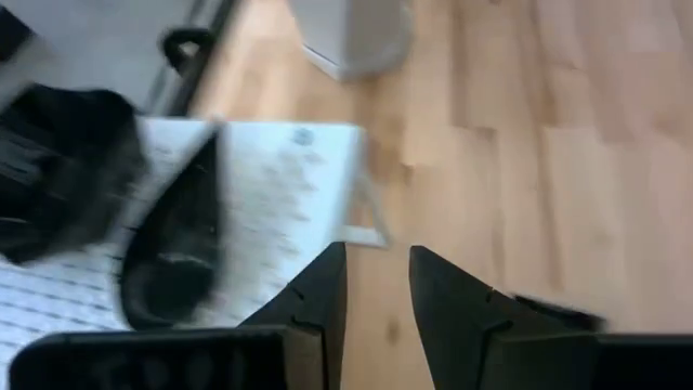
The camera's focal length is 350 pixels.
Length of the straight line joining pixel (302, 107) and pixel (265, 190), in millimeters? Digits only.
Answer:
262
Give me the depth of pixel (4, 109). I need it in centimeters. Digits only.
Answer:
18.3
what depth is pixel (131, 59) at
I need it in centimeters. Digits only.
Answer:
189.4
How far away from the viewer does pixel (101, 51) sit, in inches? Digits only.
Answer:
78.6
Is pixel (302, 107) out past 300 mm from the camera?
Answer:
yes
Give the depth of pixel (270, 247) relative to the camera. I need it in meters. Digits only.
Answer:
0.160
